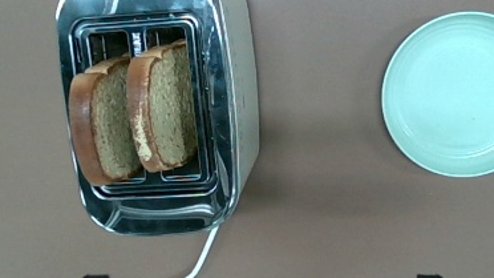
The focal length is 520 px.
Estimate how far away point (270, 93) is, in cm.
63.5
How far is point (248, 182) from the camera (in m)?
0.66
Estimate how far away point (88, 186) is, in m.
0.47
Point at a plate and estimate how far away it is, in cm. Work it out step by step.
Position in the image: (466, 85)
Edge pixels: (466, 12), (466, 176)
Size in the image = 176 - 12 = 164 px
Real size: about 19.6 cm
Depth = focal length * real size / size in the image = 520 * 19.6 / 164 = 62.1 cm
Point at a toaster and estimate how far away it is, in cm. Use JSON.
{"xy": [124, 8], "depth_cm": 44.3}
